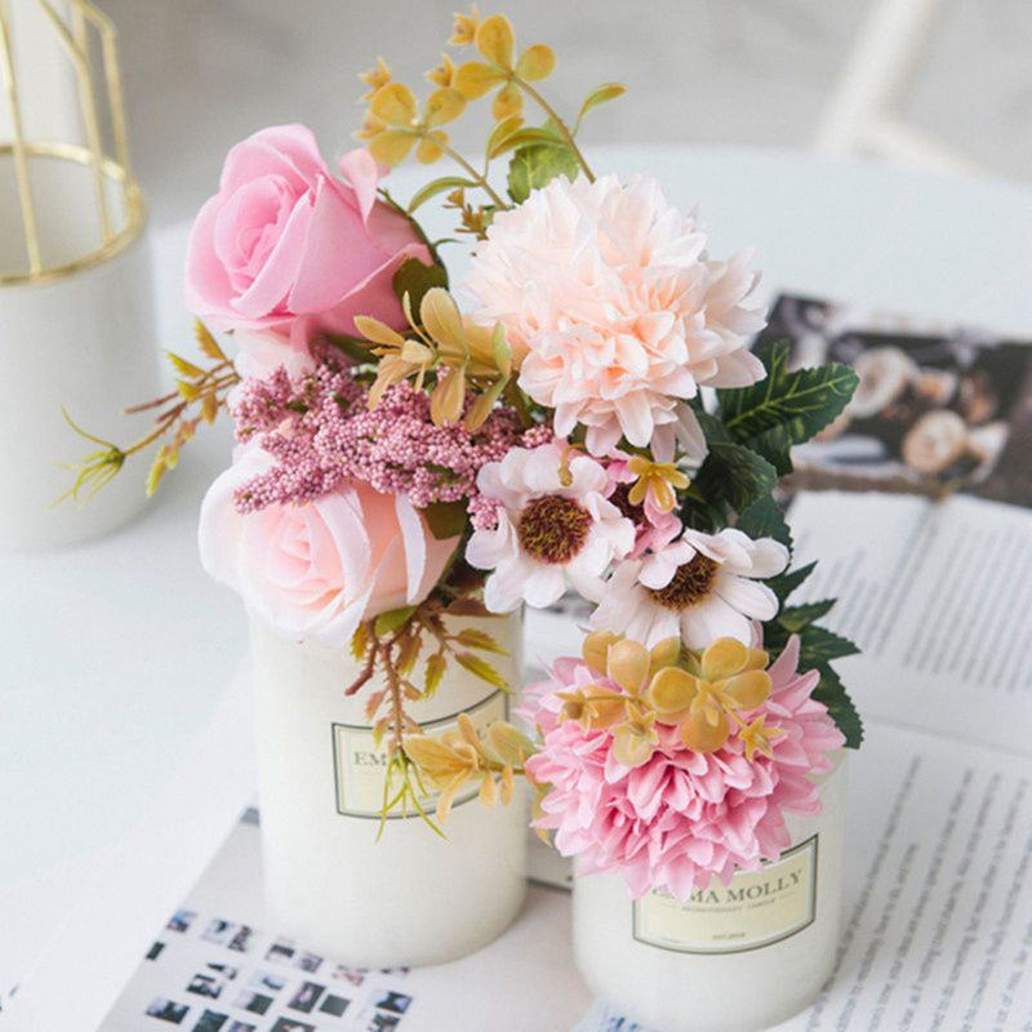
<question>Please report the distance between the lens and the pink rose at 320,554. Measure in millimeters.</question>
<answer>~699 mm.</answer>
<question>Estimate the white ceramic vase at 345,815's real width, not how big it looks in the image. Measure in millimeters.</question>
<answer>~90 mm.</answer>
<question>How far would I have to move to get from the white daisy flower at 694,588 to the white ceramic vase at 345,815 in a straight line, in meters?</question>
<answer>~0.157 m.</answer>
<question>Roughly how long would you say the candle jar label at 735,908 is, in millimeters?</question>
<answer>~57 mm.</answer>
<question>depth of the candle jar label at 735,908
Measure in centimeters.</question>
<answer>~77.8 cm.</answer>
